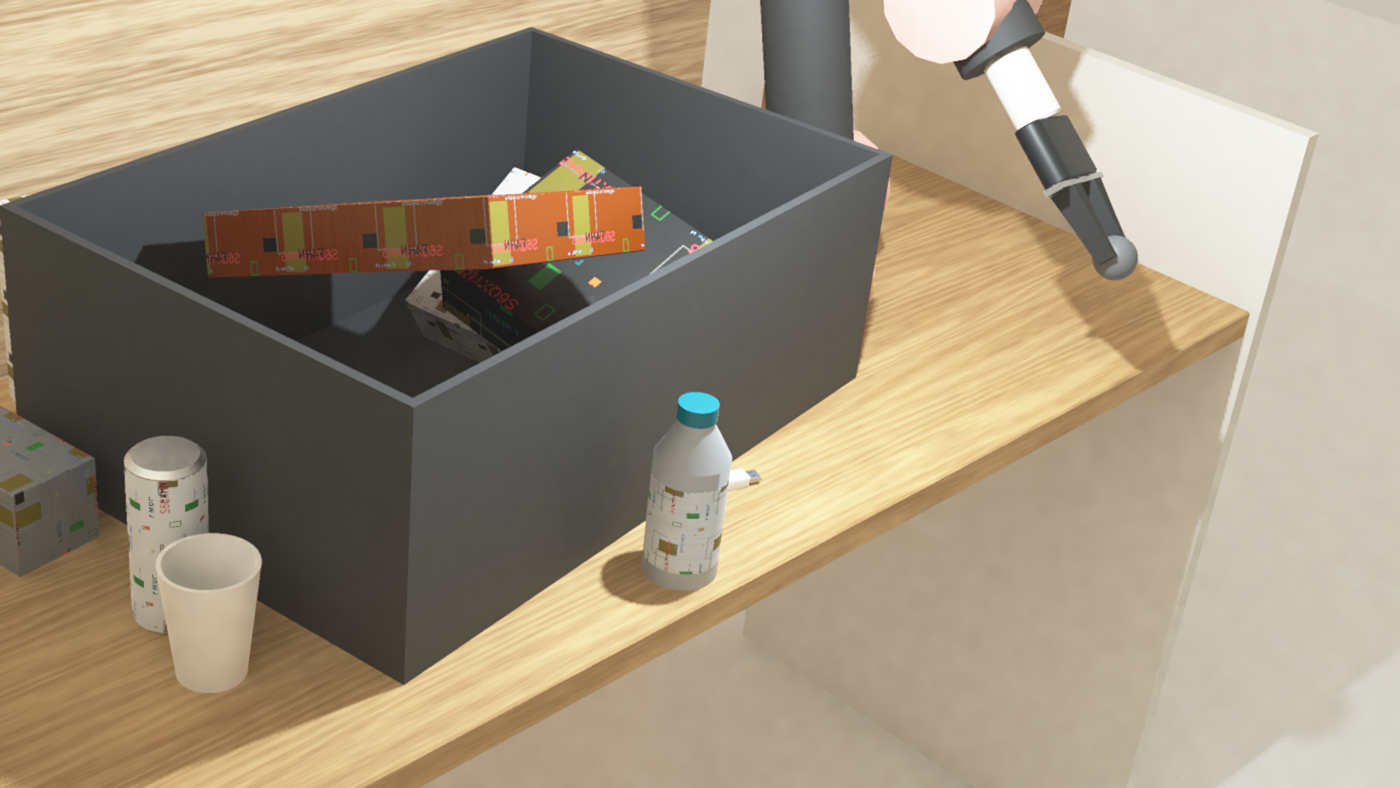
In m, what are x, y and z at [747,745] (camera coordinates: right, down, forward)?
(0.061, 0.451, 2.470)

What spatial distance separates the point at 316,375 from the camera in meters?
1.245

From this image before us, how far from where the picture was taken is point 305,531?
4.305ft

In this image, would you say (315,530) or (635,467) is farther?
(635,467)

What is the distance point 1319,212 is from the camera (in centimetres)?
422.1

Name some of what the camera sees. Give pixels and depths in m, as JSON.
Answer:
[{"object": "cup", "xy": [209, 616], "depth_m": 1.242}, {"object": "can", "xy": [161, 514], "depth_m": 1.276}]

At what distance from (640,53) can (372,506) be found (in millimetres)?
1182

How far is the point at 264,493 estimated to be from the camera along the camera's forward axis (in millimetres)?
1324

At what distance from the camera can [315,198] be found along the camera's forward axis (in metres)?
1.651

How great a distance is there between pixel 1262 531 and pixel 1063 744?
888 millimetres

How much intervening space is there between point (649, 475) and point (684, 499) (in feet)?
0.325

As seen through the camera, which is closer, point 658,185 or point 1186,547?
point 658,185

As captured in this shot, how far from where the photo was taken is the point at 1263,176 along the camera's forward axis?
190.5 cm

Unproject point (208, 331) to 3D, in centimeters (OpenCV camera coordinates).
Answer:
(-33.1, -4.2, 129.5)

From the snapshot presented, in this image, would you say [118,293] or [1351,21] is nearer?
[118,293]

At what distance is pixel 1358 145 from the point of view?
15.127 ft

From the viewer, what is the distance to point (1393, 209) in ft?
14.047

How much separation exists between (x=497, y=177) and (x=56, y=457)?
0.602 meters
